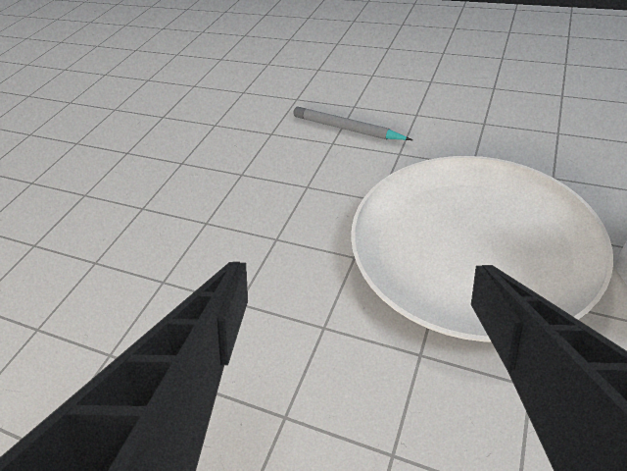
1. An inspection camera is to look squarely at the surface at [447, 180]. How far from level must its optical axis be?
64 deg
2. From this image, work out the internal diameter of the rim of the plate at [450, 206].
14.0 centimeters
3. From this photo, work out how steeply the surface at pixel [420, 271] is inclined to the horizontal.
0 deg
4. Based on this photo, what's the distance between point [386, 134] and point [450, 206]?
8.8 centimeters
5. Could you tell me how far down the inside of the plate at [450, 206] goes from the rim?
1.2 centimeters
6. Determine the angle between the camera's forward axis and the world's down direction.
44 deg
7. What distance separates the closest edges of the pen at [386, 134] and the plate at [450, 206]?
4.1 centimeters
